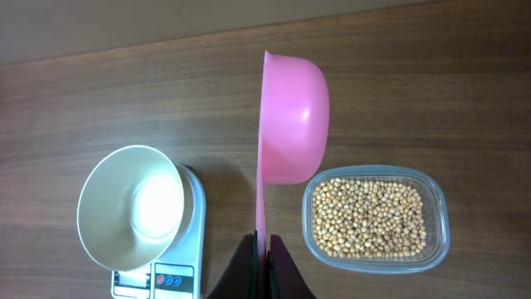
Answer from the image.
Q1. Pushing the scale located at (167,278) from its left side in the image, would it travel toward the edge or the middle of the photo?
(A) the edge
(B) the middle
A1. B

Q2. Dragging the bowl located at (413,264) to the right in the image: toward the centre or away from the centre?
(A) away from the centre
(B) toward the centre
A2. A

